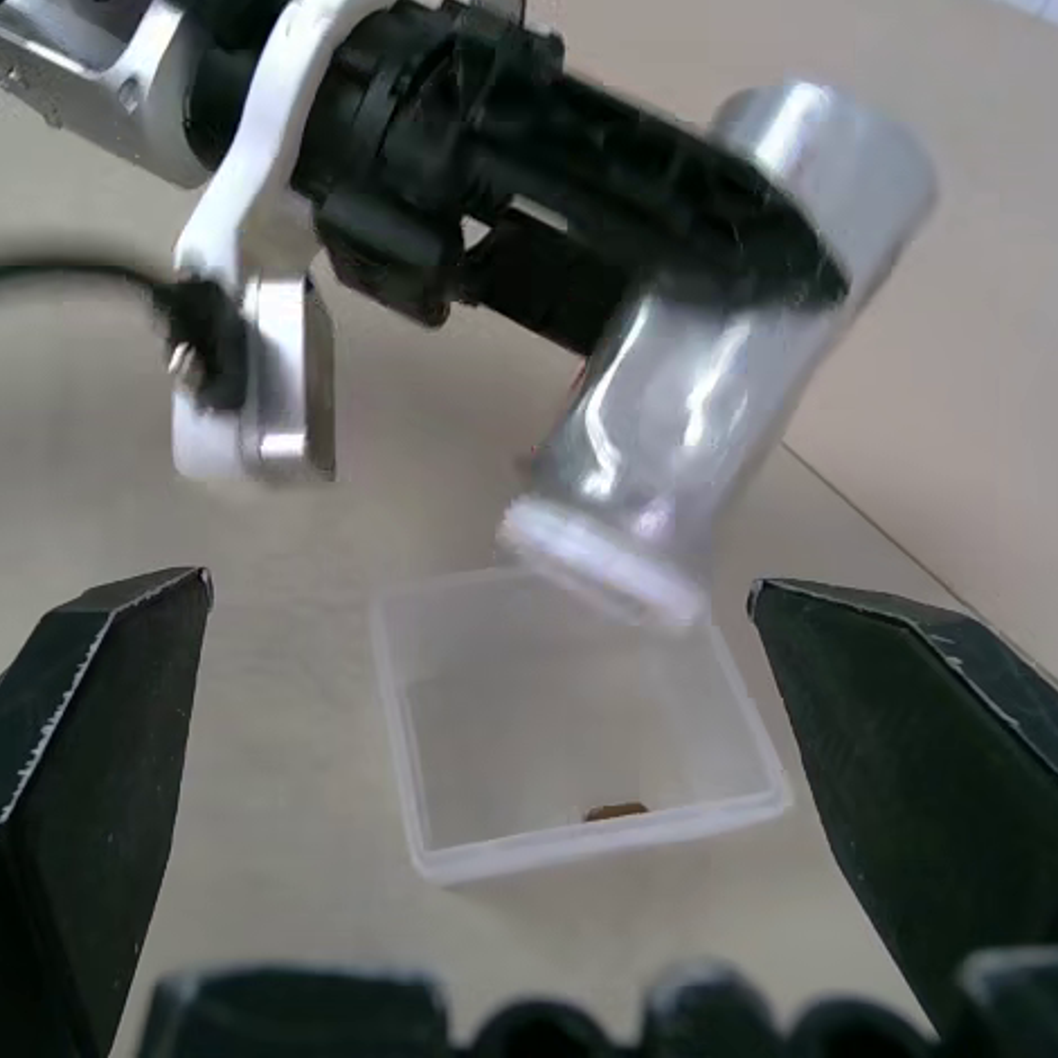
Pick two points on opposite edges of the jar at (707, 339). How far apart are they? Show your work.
True size ≈ 3.7 cm
Edges: (636, 301), (803, 391)
Size in the image = √((803 − 636)² + (391 − 301)²) = 190 px
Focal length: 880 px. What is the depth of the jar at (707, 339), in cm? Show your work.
Depth = focal length × true size ÷ size in the image = 880 × 3.7 ÷ 190 = 17.1 cm
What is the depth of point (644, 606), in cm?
16.9
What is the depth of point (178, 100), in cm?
19.7
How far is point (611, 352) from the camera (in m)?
0.174
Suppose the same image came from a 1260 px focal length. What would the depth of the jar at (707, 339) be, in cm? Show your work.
Depth = focal length × true size ÷ size in the image = 1260 × 3.7 ÷ 190 = 24.5 cm
